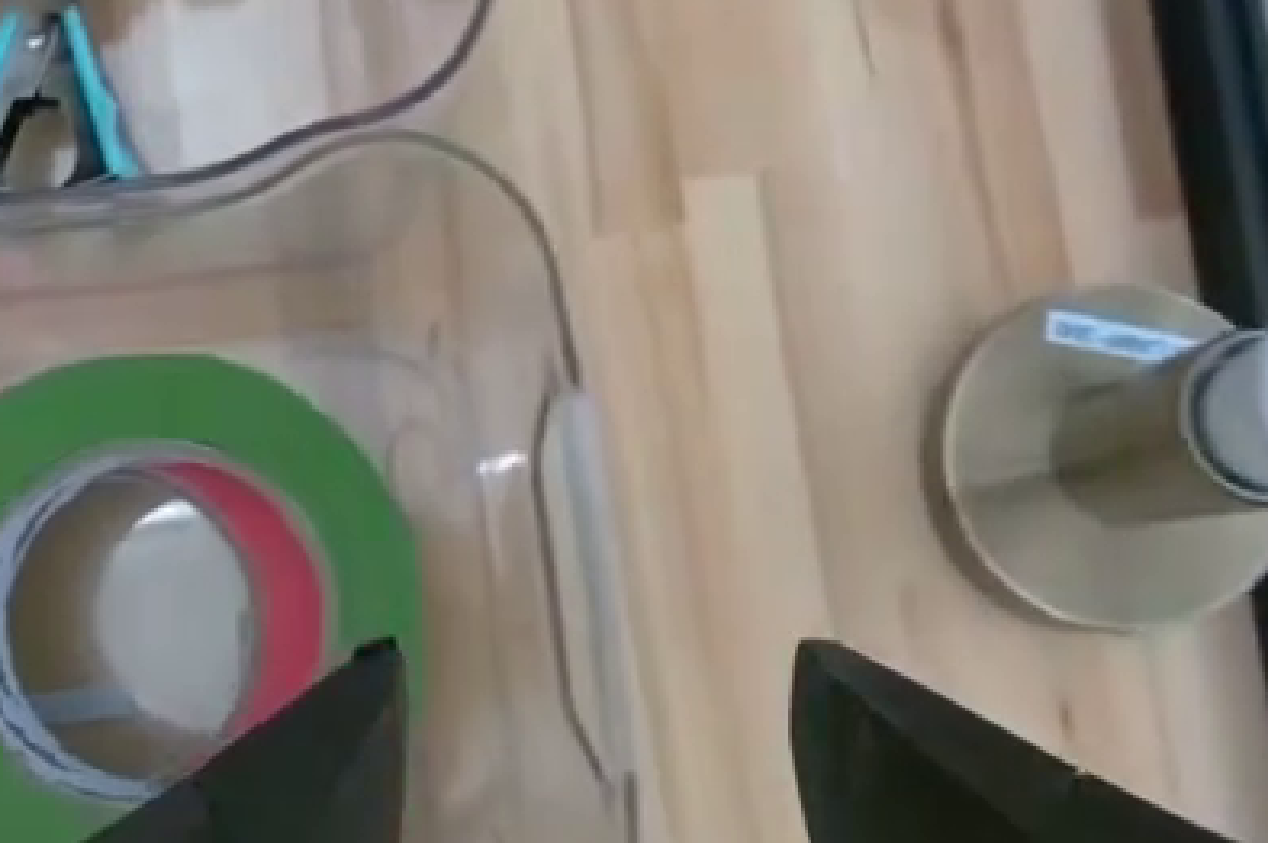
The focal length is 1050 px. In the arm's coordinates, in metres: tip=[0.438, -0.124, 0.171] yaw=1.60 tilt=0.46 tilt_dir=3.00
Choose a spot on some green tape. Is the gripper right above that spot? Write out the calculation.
Green tape: pixel (127, 403)
Spot straight below the gripper: (496, 638)
Offset right in the image: about -0.086 m
Offset up in the image: about 0.053 m
Image right, in the arm's axes = (cos(yaw), sin(yaw)) = (cos(1.60), sin(1.60)) = (-0.029, 1.000)
Image up, in the arm's axes = (-sin(yaw), cos(yaw)) = (-1.000, -0.029)
Move = offset right * image right + offset up * image up = -0.086 * (-0.029, 1.000) + 0.053 * (-1.000, -0.029) = (-0.051, -0.088) m
Goal = tip + move = (0.438, -0.124) + (-0.051, -0.088) = (0.387, -0.212) m
Length of the move = sqrt((-0.051)^2 + (-0.088)^2) = 0.102 m
Lined up (within 0.02 m)? 0.102 >= 0.02, so no
